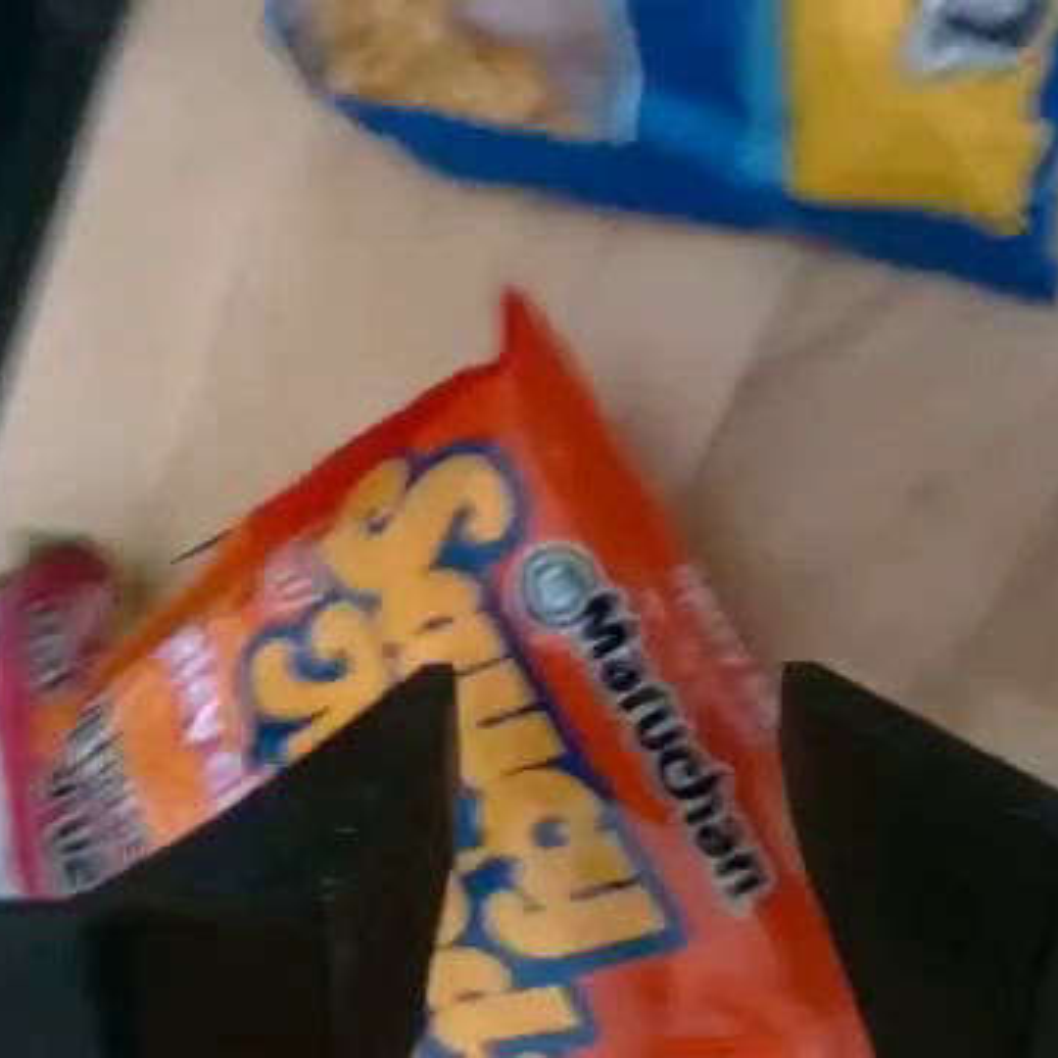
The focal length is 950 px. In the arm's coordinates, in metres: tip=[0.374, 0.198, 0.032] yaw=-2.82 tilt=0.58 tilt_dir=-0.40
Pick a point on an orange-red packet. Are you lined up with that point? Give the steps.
Orange-red packet: at (577, 794)
Spot straight below the gripper: (632, 695)
Error right in the picture ≈ -0.006 m
Error up in the picture ≈ -0.013 m
Picture right, in the arm's axes = (cos(yaw), sin(yaw)) = (cos(-2.82), sin(-2.82)) = (-0.949, -0.316)
Picture up, in the arm's axes = (-sin(yaw), cos(yaw)) = (0.316, -0.949)
Move = error right × picture right + error up × picture up = -0.006 × (-0.949, -0.316) + (-0.013) × (0.316, -0.949) = (0.002, 0.014) m
Goal = tip + move = (0.374, 0.198) + (0.002, 0.014) = (0.376, 0.212) m
Distance to move = √(0.002² + 0.014²) = 0.014 m
Lined up (within 0.02 m)? 0.014 < 0.02, so yes
